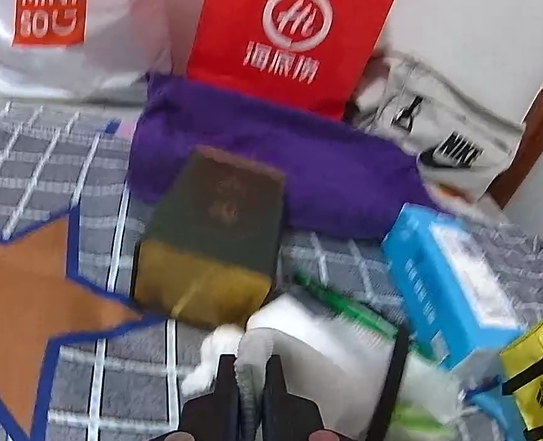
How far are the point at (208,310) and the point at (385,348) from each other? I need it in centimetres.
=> Roughly 10.9 centimetres.
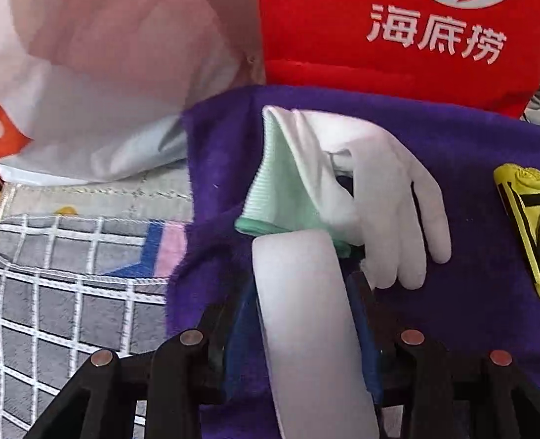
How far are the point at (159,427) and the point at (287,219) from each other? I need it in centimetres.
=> Roughly 10.7 centimetres.
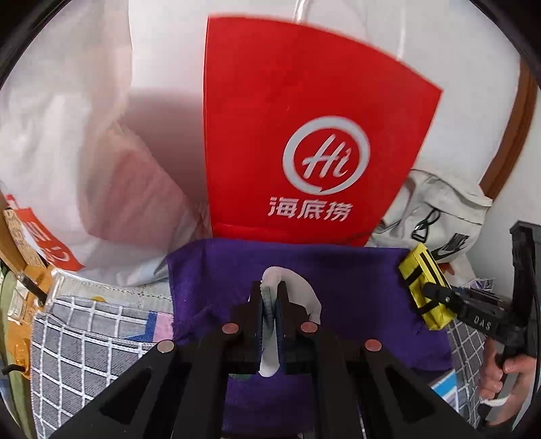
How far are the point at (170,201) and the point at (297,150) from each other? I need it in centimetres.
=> Roughly 13.6 centimetres.
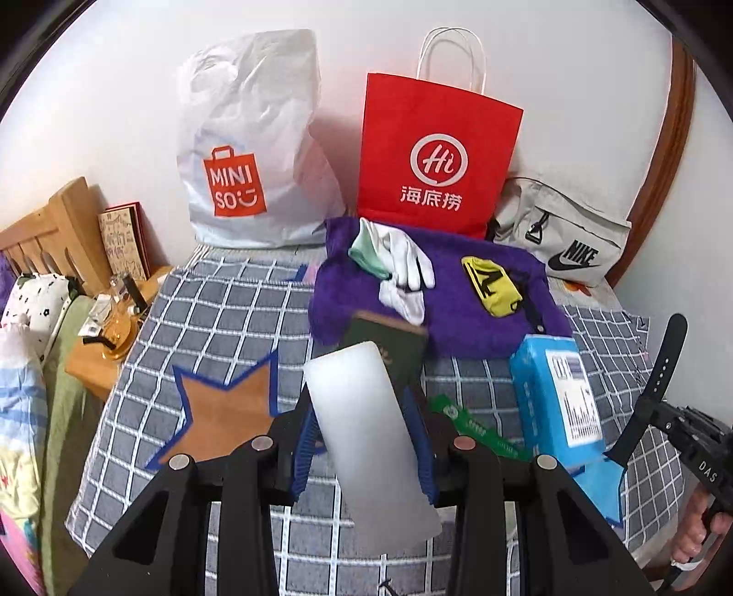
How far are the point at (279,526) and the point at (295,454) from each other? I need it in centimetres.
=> Roughly 18.9 centimetres.
